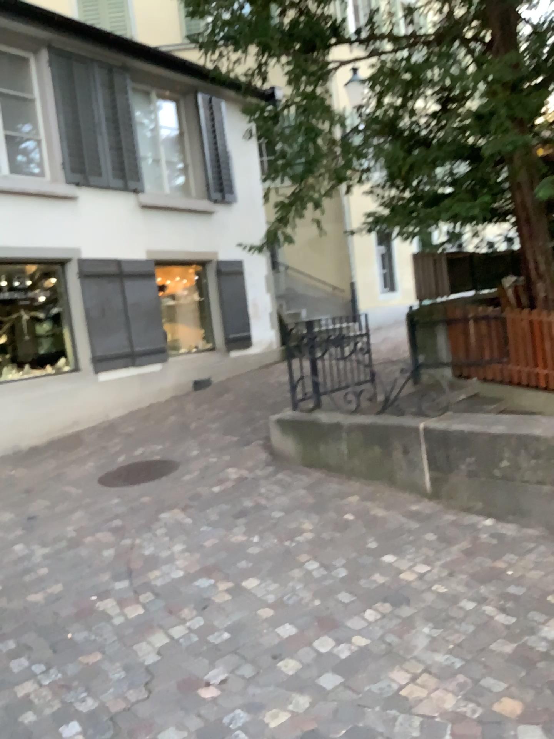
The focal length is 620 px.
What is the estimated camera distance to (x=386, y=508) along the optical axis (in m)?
4.19

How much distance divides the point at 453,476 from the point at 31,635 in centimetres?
273

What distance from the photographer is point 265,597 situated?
3137mm

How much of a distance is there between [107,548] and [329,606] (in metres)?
1.61

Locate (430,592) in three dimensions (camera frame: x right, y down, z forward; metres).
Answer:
(0.76, 1.13, 3.06)

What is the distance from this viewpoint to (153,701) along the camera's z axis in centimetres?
241

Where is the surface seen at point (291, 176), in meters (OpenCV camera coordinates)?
(0.11, -1.26, 4.23)

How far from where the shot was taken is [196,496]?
473cm

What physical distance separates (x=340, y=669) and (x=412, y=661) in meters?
0.30

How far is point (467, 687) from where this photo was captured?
7.72ft

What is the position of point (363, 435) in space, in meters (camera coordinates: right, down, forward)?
(0.69, 0.58, 4.85)

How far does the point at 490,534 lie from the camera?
12.1ft

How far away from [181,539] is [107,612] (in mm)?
864

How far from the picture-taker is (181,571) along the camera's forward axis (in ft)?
11.5

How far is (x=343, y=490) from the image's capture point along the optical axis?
15.1 ft

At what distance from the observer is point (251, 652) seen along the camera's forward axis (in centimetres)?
267
